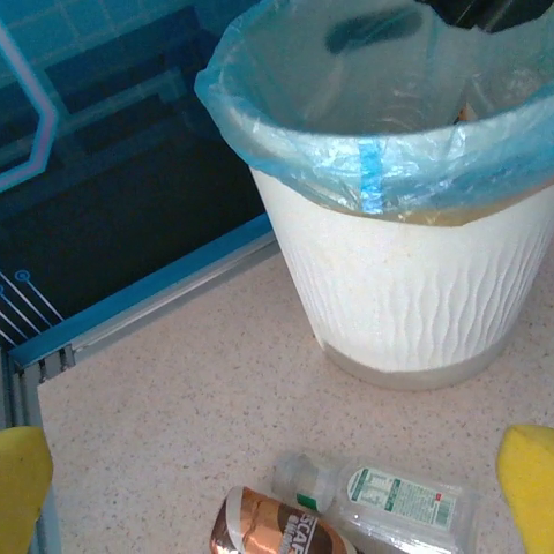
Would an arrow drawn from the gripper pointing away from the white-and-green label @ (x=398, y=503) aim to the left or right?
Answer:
Left
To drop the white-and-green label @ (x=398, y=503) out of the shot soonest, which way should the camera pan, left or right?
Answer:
Left
